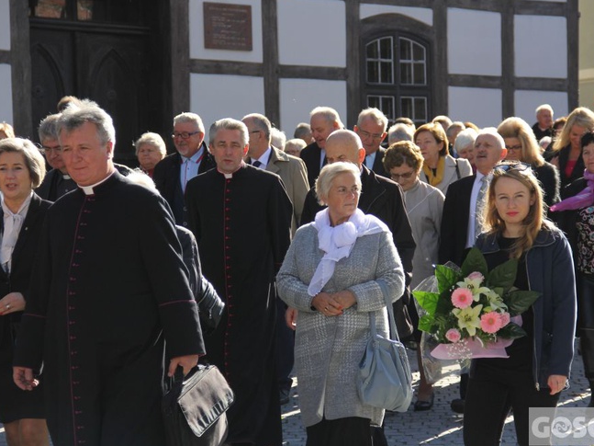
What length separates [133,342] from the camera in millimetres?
7004

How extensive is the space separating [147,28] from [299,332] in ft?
43.9

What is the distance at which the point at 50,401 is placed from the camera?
7195mm

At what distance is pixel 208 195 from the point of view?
1096 cm

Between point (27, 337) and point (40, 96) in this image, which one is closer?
point (27, 337)

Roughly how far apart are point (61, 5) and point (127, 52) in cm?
128

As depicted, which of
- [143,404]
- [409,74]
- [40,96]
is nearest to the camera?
[143,404]

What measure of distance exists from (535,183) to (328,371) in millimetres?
1415

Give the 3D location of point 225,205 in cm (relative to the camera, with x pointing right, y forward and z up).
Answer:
(-45, 1082, 11)

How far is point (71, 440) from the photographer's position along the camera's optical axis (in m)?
6.99

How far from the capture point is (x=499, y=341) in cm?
816

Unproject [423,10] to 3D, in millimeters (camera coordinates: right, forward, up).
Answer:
(1894, 25544, 3171)

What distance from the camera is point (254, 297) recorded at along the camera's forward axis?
10690mm

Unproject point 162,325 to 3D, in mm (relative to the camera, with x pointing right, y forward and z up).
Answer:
(-552, 7049, -424)

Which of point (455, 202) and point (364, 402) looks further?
point (455, 202)

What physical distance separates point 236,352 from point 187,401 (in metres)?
3.73

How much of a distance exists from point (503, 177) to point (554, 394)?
3.66 feet

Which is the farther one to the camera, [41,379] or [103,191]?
[41,379]

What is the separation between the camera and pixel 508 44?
88.7ft

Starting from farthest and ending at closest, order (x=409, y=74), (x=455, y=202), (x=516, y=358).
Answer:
(x=409, y=74) → (x=455, y=202) → (x=516, y=358)

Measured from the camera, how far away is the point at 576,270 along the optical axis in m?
12.6

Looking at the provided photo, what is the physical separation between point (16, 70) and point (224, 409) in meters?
12.8

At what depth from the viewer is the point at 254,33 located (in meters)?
22.6
